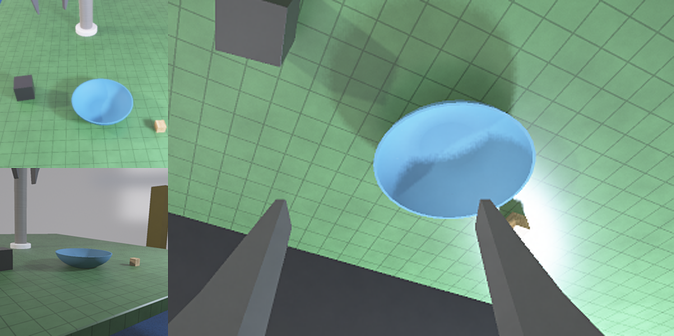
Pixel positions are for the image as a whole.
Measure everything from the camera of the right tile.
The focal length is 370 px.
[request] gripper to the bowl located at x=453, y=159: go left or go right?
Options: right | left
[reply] right
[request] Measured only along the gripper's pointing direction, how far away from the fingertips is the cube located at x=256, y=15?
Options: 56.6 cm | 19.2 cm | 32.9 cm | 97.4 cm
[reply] 19.2 cm
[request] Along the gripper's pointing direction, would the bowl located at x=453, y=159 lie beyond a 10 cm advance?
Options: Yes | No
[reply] Yes
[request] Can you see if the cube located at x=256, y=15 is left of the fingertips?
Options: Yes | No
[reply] Yes
